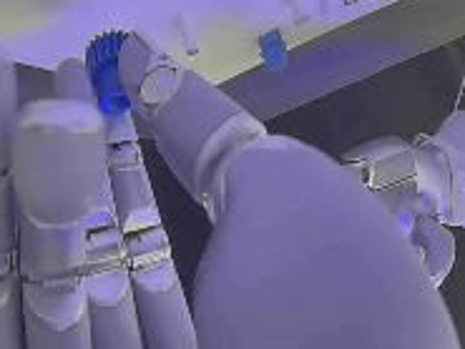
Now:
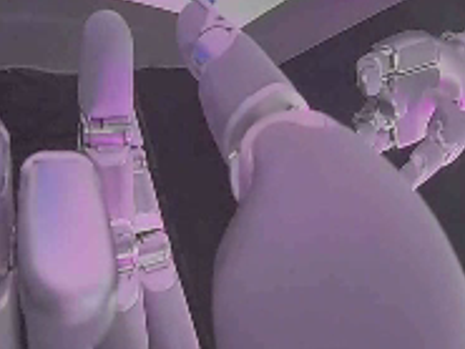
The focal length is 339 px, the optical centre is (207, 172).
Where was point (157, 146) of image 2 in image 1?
hidden
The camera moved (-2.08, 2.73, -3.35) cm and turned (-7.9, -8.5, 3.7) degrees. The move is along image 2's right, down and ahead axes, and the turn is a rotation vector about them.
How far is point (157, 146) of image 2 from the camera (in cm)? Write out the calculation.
Match in image 1: hidden, so can't triangulate
Depth ~ 99.2 cm
